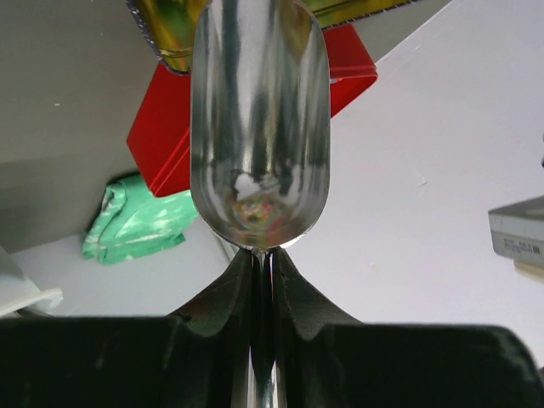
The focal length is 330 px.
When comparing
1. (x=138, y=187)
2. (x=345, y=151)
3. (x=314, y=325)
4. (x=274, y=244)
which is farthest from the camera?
(x=345, y=151)

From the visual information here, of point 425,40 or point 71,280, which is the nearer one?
point 425,40

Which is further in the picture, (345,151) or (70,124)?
(345,151)

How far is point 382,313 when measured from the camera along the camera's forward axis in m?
0.546

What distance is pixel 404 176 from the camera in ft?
1.525

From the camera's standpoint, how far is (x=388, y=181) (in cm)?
48.3

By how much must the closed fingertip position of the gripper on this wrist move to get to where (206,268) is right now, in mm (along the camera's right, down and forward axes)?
(-135, 109, 552)

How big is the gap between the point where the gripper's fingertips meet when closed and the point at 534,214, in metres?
0.124

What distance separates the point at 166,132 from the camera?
25.6 cm

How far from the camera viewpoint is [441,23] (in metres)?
0.388

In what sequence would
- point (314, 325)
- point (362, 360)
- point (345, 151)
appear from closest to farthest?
point (362, 360), point (314, 325), point (345, 151)

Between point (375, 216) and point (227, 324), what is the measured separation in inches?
18.60

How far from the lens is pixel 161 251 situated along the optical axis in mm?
657

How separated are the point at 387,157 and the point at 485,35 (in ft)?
0.583

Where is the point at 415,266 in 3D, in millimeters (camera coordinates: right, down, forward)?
(212, 88, 489)

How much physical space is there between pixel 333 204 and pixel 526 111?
0.280 meters

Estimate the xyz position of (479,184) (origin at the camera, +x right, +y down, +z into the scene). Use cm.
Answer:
(25.7, -2.7, 40.8)

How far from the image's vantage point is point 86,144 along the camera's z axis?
289 mm

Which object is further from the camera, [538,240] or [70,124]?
[70,124]

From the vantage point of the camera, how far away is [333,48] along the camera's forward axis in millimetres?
266

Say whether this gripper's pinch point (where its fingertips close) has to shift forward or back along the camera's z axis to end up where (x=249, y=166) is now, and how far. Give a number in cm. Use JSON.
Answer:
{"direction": "back", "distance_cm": 3.2}

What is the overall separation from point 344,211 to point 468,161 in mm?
194

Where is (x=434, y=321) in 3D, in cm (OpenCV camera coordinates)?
(24.3, 17.1, 49.2)

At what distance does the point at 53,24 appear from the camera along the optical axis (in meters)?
0.167

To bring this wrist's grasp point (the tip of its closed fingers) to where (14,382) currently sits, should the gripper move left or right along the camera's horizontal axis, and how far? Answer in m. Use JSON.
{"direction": "left", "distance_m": 0.020}

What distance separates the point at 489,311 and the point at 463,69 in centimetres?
31.2

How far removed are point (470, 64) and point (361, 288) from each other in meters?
0.361
